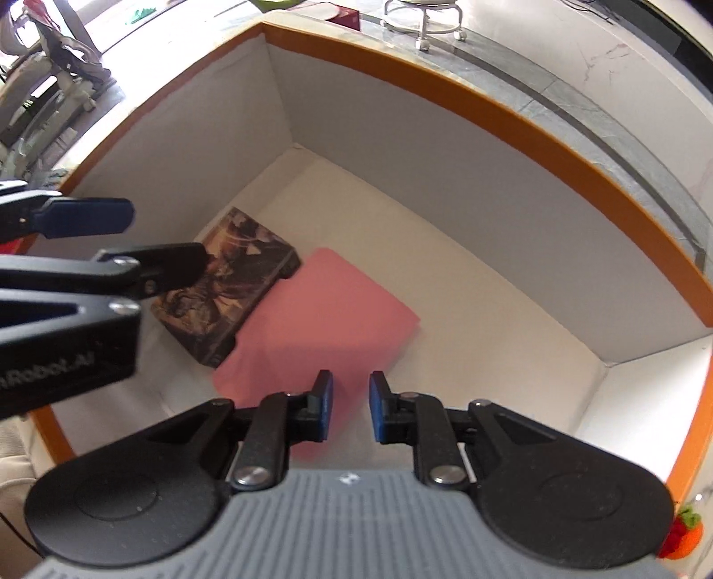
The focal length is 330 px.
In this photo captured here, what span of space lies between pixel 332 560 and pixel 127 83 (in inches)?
73.16

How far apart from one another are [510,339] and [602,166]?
0.905 meters

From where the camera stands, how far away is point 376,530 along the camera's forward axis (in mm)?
44

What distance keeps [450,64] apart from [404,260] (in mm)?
1033

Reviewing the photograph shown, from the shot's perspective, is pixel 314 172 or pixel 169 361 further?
pixel 314 172

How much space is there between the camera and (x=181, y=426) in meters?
0.076

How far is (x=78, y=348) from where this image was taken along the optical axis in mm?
66

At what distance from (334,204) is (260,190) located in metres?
0.065

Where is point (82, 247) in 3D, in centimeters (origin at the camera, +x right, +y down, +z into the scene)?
(-17.3, -3.4, 16.2)

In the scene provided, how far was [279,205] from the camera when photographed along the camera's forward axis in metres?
0.252

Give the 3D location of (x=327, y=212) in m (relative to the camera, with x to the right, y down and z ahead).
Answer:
(-0.018, -0.067, 0.246)

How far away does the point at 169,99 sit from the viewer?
0.151m

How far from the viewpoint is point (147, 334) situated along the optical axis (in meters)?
0.227

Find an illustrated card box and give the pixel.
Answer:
(227,276)

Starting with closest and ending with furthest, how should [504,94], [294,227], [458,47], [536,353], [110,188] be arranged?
[110,188], [536,353], [294,227], [504,94], [458,47]

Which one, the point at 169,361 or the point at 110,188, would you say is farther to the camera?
the point at 169,361

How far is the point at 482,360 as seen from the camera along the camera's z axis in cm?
20.6

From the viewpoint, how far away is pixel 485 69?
856 millimetres
